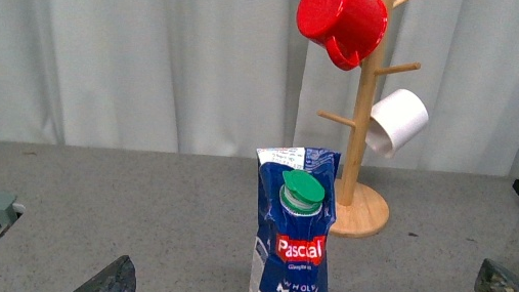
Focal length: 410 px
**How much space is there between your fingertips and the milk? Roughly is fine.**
19 centimeters.

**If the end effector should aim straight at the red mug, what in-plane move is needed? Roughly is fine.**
Right by 6 centimeters; up by 2 centimeters.

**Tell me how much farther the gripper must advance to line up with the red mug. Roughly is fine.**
35 centimeters.

